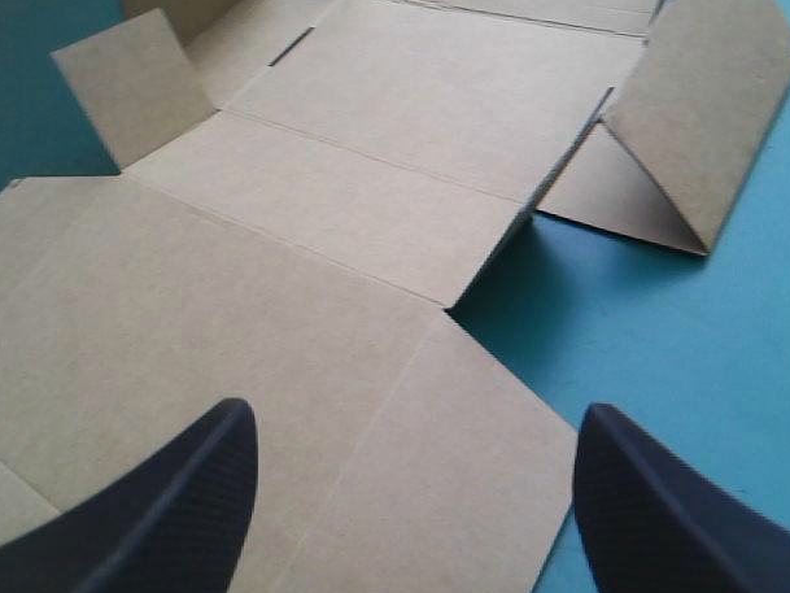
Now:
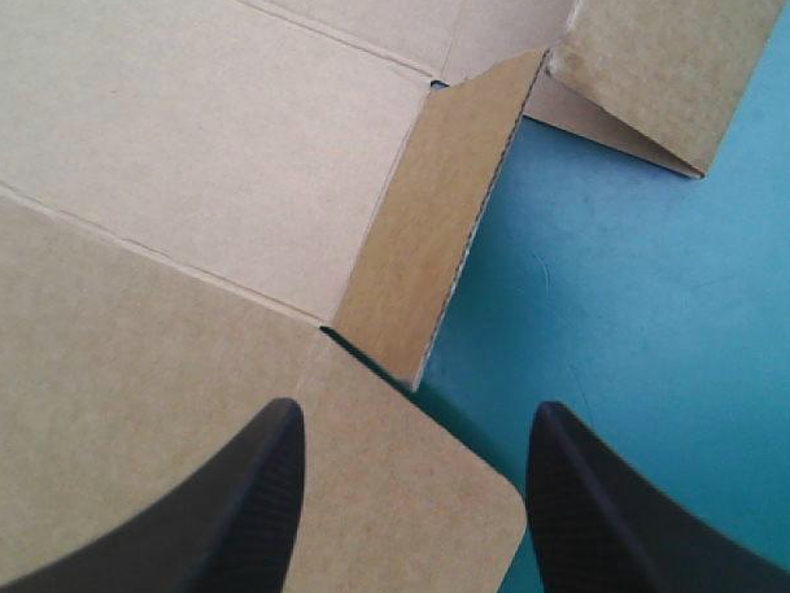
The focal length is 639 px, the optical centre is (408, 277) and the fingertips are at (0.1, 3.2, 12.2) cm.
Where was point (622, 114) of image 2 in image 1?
[650, 165]
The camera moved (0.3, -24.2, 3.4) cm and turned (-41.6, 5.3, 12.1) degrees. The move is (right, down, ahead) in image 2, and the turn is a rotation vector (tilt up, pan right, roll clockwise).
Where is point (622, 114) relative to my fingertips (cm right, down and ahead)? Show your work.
In image 1: (650, 165)
Lens distortion: small
Corrected for the turn = (650, 165) rotated by (41.6, -5.3, -12.1) degrees = (594, -593)
Disparity in y = -593 - 114 = -707 px
Pixels from centre = -593 - 277 = -870 px
Depth = (focal length * move down - pixels from centre * move ahead) / disparity = (639 * (-24.2) - (-870) * 3.4) / (-707) = (-15463.8 - (-2958)) / (-707) = -12505.8 / (-707) = 17.7 cm
Right of the camera = (x - centre x) * depth / focal length = (622 - 408) * 17.7 / 639 = 5.9 cm
Down from the camera = (y - centre y) * depth / focal length = (114 - 277) * 17.7 / 639 = -4.5 cm
From the fingertips = (right, down, depth) - fingertips = (5.9, -4.5, 17.7) - (0.1, 3.2, 12.2) = (5.8, -7.7, 5.5) cm
If I closed now, would that point be between the fingertips? no
